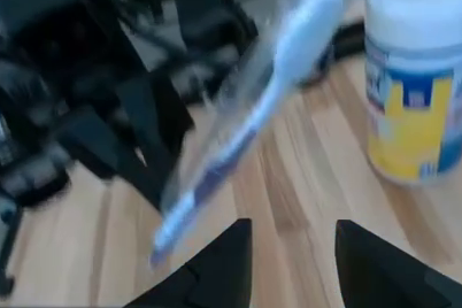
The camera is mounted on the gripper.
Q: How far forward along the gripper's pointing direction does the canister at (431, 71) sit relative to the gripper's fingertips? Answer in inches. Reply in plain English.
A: The fingertips would draw even with the canister at (431, 71) after a forward move of 8.8 inches.
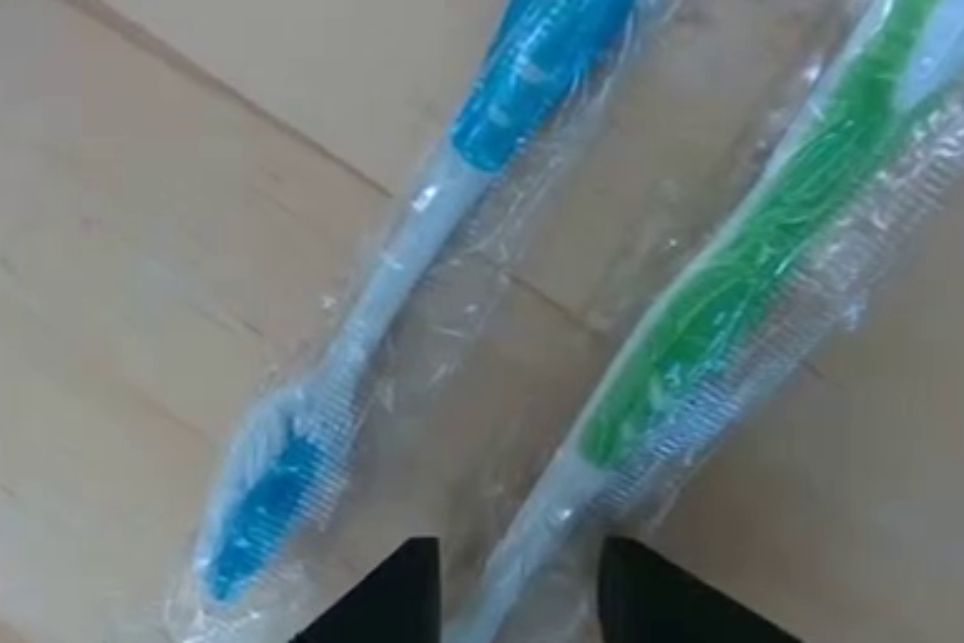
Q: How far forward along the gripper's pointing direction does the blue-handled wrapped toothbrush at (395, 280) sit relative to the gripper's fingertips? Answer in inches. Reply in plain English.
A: The fingertips would draw even with the blue-handled wrapped toothbrush at (395, 280) after a forward move of 0.2 inches.
